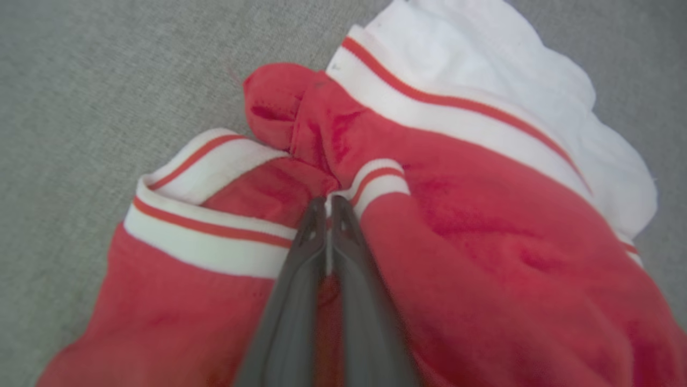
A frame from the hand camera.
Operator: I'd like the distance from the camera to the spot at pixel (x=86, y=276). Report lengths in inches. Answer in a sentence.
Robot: Along the camera's viewing axis, the spot at pixel (x=86, y=276) is 3.8 in out.
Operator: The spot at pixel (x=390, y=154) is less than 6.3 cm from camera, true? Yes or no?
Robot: No.
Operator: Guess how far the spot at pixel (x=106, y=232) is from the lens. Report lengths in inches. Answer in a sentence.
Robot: The spot at pixel (x=106, y=232) lies at roughly 3.9 in from the camera.
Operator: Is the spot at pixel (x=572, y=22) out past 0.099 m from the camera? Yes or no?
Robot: Yes.
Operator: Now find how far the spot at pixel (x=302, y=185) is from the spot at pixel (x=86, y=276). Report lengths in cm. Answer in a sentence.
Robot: The spot at pixel (x=86, y=276) and the spot at pixel (x=302, y=185) are 9.2 cm apart.
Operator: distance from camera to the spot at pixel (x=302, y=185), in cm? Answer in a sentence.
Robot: Seen from the camera, the spot at pixel (x=302, y=185) lies at a depth of 9.9 cm.
